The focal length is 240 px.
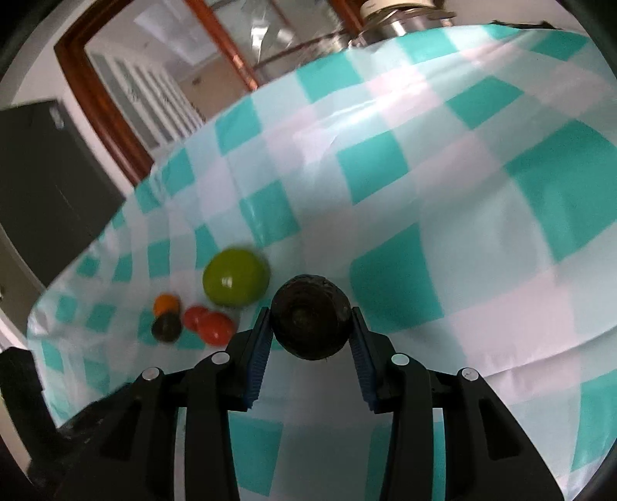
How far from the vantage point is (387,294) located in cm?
13.2

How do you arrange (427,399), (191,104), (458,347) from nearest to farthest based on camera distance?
(427,399) < (458,347) < (191,104)

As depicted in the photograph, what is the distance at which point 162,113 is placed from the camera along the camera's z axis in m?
1.610

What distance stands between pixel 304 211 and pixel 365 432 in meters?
0.186

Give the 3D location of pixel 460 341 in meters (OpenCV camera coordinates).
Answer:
(0.073, 0.041, 0.093)

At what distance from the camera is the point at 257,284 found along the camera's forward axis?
8.20 inches

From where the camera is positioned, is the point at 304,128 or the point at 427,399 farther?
the point at 304,128

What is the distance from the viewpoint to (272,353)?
0.565 ft

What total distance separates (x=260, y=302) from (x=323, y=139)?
0.165 m

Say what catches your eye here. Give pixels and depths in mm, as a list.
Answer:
- checked tablecloth (482, 231): 87 mm
- green fruit (236, 283): 199 mm
- dark round fruit (311, 316): 103 mm
- orange fruit (167, 303): 266 mm

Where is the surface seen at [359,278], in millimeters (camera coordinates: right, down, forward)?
(33, 15, 154)

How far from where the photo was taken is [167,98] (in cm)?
187.5

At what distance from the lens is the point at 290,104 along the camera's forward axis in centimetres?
20.1

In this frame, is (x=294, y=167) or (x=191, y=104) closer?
(x=294, y=167)

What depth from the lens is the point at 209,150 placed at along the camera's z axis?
0.244 meters

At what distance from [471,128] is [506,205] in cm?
8.4

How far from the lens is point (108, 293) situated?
305 mm

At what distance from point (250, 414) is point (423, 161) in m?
0.222
